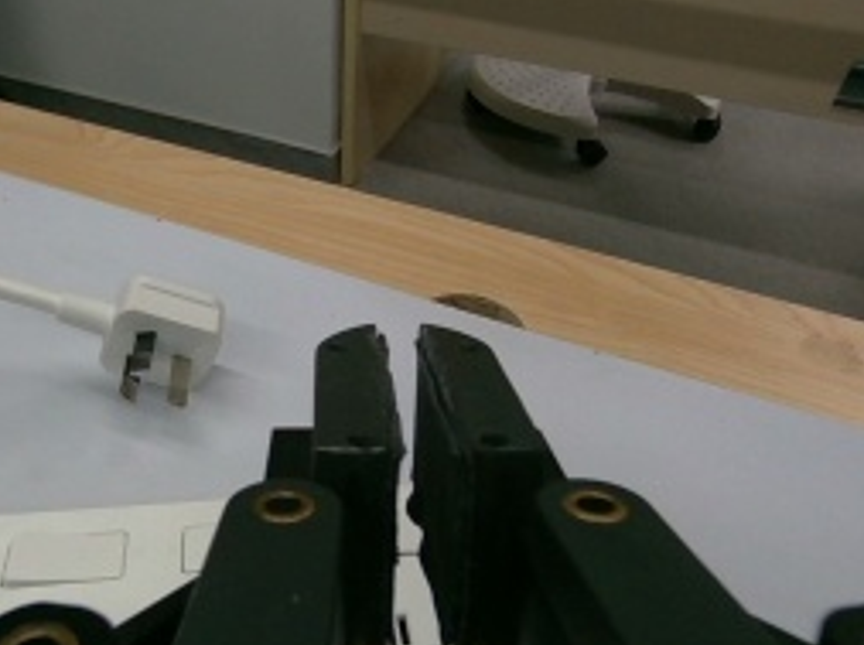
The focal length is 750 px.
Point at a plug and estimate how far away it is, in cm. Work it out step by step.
Location: (165, 329)
Opposite edges: (112, 328), (209, 361)
Size in pixels = √((209 - 112)² + (361 - 328)²) = 102 px
Real size ≈ 3.3 cm
Distance = focal length · real size / size in pixels = 750 · 3.3 / 102 = 24.3 cm
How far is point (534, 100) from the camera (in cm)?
173.1
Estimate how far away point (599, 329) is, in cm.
33.1
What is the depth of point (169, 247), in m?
0.33
